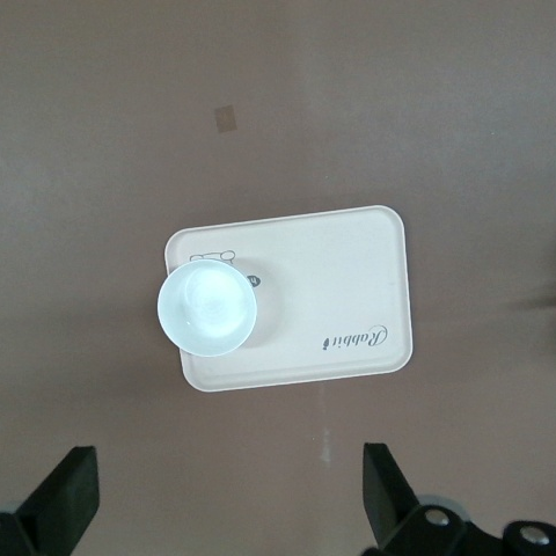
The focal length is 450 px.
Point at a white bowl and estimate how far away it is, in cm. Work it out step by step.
Location: (206, 304)
Opposite edges: (158, 308), (256, 308)
Apparent size = 256 - 158 = 98 px
True size ~ 11.9 cm
Distance from the camera = focal length * true size / apparent size = 450 * 11.9 / 98 = 54.6 cm
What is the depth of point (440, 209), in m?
0.565
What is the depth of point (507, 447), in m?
0.612
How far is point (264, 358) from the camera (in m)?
0.600
